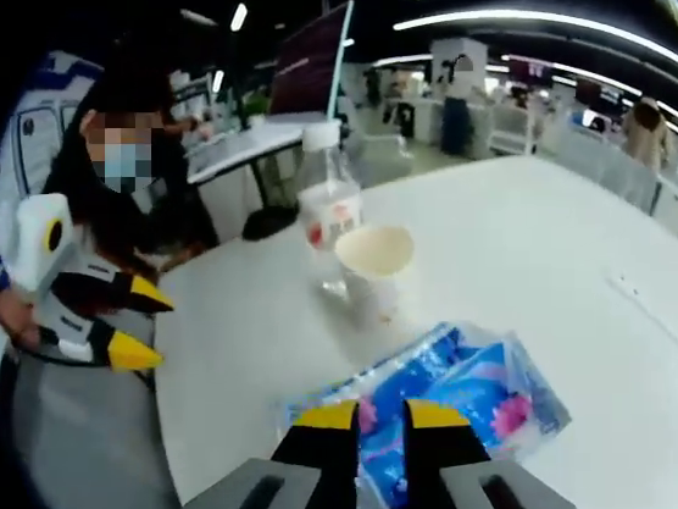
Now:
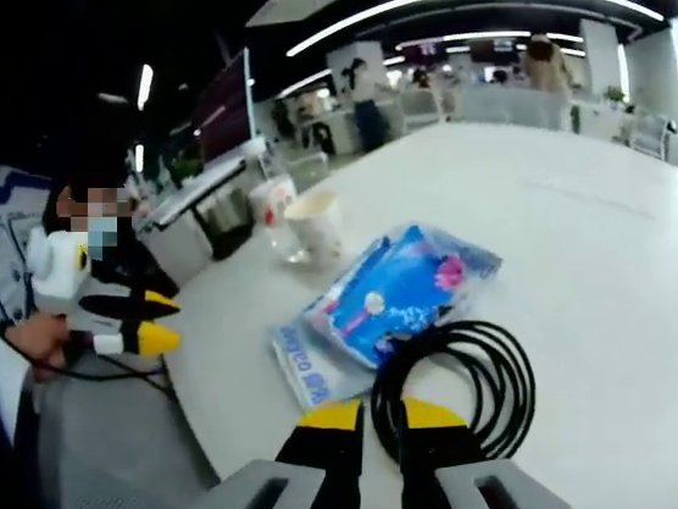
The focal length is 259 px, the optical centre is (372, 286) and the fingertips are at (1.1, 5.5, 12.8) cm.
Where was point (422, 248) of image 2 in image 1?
[495, 372]
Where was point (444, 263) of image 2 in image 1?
[511, 398]
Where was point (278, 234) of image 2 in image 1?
[321, 256]
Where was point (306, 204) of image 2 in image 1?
[368, 242]
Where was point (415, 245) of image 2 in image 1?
[489, 366]
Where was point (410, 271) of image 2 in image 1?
[471, 397]
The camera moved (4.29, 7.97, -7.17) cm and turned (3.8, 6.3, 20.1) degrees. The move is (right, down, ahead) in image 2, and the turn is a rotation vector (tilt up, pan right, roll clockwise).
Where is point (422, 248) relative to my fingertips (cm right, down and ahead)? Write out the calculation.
Match in image 1: (495, 372)
Lens distortion: large, but it mostly cancels out here
Corrected for the turn = (495, 372) rotated by (-3.8, -6.3, -20.1) degrees = (488, 345)
Shift in y = 345 - 248 = 97 px
Pixels from centre = 345 - 286 = 59 px
Depth = (focal length · move down - pixels from centre · move ahead) / shift = (259 · 7.97 - 59 · (-7.17)) / 97 = (2064.23 - (-423.03)) / 97 = 2487.26 / 97 = 25.6 cm
Right of the camera = (x - centre x) · depth / focal length = (422 - 372) · 25.6 / 259 = 4.9 cm
Down from the camera = (y - centre y) · depth / focal length = (248 - 286) · 25.6 / 259 = -3.8 cm
Offset = (right, down, depth) - fingertips = (4.9, -3.8, 25.6) - (1.1, 5.5, 12.8) = (3.8, -9.3, 12.8) cm
Between the fingers? no
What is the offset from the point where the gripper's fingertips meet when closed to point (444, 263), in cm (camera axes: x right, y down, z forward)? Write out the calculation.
Match in image 1: (511, 398)
Lens distortion: too large to triangulate
Depth ≈ 24.0 cm
Right of the camera ≈ 6.9 cm
Down from the camera ≈ -2.2 cm
Offset = (right, down, depth) - fingertips = (6.9, -2.2, 24.0) - (1.1, 5.5, 12.8) = (5.8, -7.7, 11.2) cm
Between the fingers? no
